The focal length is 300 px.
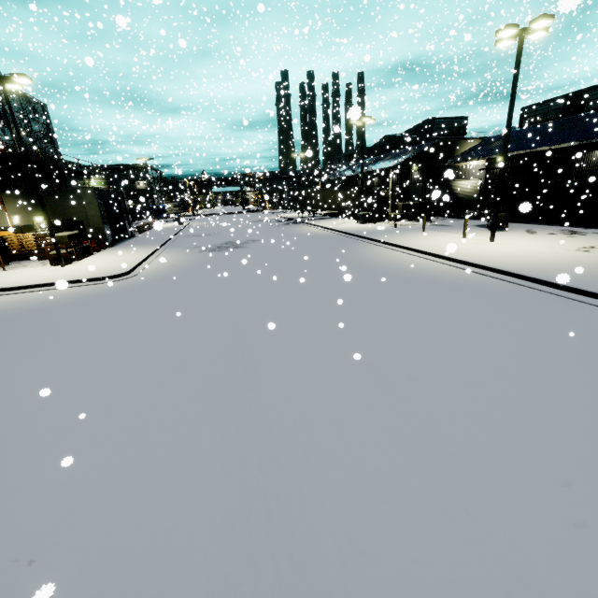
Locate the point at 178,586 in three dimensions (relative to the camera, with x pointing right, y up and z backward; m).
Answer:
(-1.15, -2.76, -2.87)

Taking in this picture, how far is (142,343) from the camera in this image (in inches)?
315

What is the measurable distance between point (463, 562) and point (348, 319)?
6090 millimetres

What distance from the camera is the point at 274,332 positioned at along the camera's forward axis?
815 cm

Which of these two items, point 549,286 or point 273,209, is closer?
point 549,286

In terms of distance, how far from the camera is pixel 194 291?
12430mm

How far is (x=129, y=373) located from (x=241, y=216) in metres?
61.1

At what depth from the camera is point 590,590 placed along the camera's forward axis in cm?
264

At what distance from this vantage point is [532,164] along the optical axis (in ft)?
95.7

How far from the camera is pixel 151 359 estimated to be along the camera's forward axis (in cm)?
716

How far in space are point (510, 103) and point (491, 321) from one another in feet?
44.7

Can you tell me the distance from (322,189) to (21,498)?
38.8 m

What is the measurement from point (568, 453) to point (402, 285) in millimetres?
7823

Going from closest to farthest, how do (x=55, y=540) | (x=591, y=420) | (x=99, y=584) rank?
(x=99, y=584) → (x=55, y=540) → (x=591, y=420)

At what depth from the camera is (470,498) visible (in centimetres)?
349

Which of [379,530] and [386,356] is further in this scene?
[386,356]

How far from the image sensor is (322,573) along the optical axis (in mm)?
2898

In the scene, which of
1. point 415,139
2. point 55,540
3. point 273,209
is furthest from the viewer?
point 273,209

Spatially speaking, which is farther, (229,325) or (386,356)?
(229,325)

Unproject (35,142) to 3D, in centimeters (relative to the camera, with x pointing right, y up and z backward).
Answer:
(-2749, 1636, -3125)

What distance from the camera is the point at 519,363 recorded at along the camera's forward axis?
19.8ft

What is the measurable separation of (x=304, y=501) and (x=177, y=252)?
71.4 ft

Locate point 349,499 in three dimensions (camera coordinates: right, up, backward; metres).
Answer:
(0.61, -2.39, -3.57)
